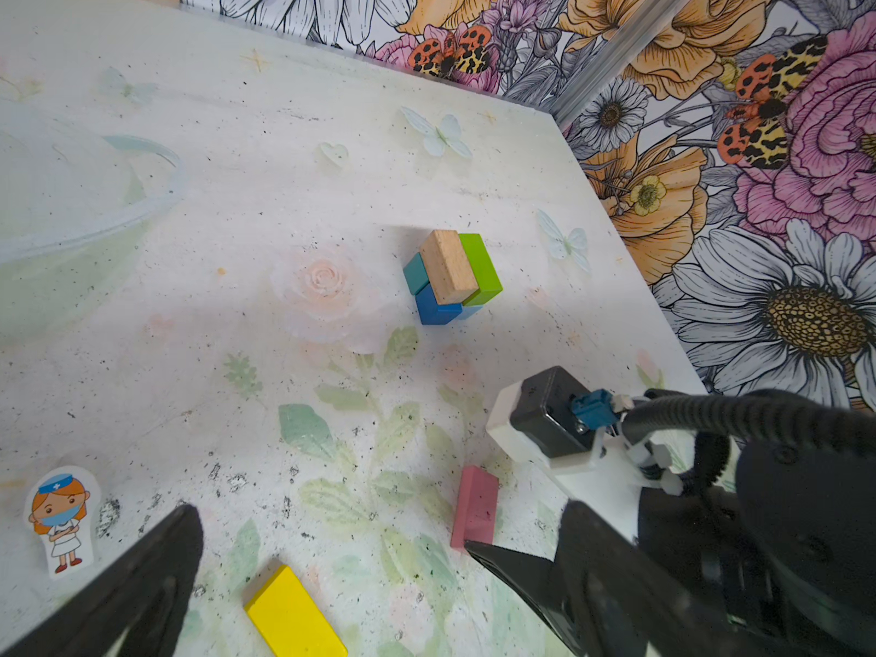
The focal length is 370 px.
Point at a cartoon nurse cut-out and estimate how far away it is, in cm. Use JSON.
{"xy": [65, 494], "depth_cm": 19.6}
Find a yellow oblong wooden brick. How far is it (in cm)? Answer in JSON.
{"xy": [449, 270], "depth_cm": 33.0}
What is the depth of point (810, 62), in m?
0.494
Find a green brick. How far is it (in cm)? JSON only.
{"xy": [478, 256], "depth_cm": 35.6}
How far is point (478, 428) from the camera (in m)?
0.348
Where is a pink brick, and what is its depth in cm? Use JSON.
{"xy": [478, 489], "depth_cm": 30.4}
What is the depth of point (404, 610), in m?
0.258
